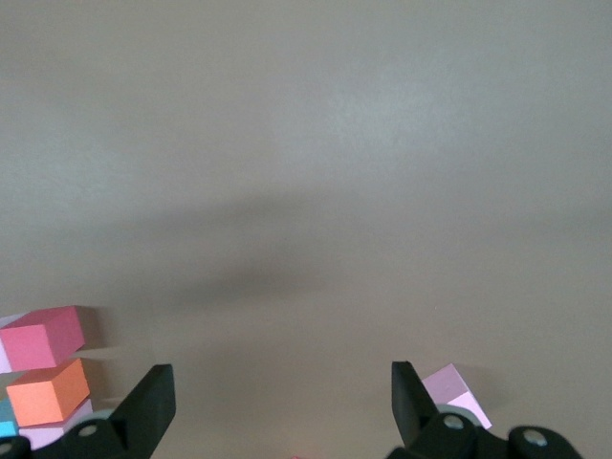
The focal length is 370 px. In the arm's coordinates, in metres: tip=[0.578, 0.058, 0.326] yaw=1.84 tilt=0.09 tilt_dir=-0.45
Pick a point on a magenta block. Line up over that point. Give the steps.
Magenta block: pixel (447, 387)
Spot straight below the gripper: (311, 231)
Error right in the picture: about 0.177 m
Error up in the picture: about -0.201 m
Picture right, in the arm's axes = (cos(yaw), sin(yaw)) = (cos(1.84), sin(1.84)) = (-0.266, 0.964)
Picture up, in the arm's axes = (-sin(yaw), cos(yaw)) = (-0.964, -0.266)
Move = error right * picture right + error up * picture up = 0.177 * (-0.266, 0.964) + (-0.201) * (-0.964, -0.266) = (0.147, 0.224) m
Goal = tip + move = (0.578, 0.058) + (0.147, 0.224) = (0.725, 0.282) m
Length of the move = sqrt(0.147^2 + 0.224^2) = 0.268 m
Lined up to begin with (within 0.02 m)? 0.268 >= 0.02, so no
